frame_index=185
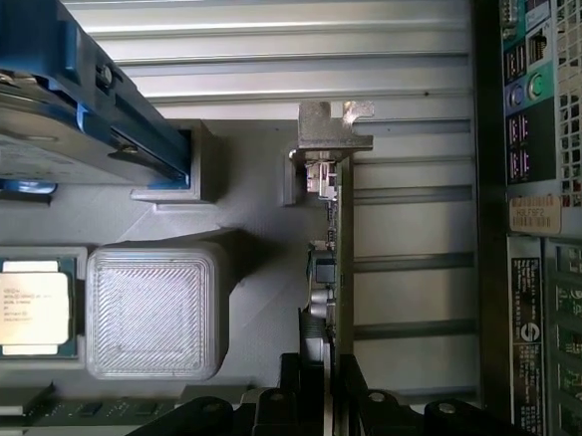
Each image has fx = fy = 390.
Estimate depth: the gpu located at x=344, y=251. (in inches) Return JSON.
{"value_in": 5.3}

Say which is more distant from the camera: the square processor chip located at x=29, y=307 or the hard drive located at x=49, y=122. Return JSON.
{"value": "square processor chip"}

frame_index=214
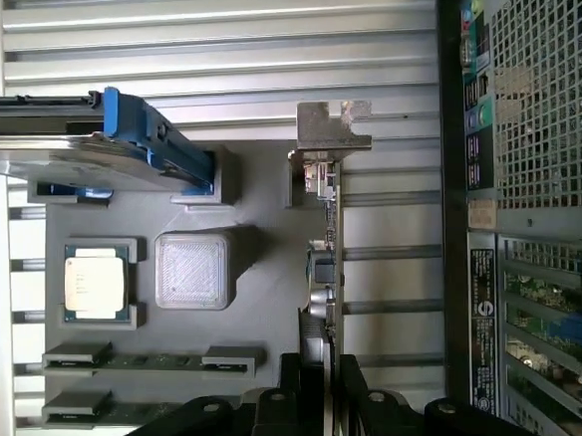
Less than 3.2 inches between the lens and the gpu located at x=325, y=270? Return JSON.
{"value": false}

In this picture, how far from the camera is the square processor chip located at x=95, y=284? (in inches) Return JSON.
{"value_in": 10.5}

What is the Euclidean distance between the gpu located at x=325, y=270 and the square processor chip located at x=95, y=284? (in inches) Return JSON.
{"value_in": 7.9}

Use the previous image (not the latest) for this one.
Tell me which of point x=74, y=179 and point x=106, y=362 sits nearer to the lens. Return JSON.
{"value": "point x=106, y=362"}

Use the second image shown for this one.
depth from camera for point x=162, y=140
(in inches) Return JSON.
{"value_in": 6.2}

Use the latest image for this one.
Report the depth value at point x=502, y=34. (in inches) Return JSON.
{"value_in": 8.3}

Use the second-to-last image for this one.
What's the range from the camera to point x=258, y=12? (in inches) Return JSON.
{"value_in": 9.0}

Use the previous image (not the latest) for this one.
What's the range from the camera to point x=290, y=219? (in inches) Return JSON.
{"value_in": 8.7}

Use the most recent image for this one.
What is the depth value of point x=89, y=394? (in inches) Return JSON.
{"value_in": 10.8}

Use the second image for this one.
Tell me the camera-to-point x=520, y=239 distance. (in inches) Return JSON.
{"value_in": 7.9}

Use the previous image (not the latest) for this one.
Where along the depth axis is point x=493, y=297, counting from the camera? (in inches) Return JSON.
{"value_in": 8.4}

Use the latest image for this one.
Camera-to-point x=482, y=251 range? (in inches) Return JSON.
{"value_in": 10.3}

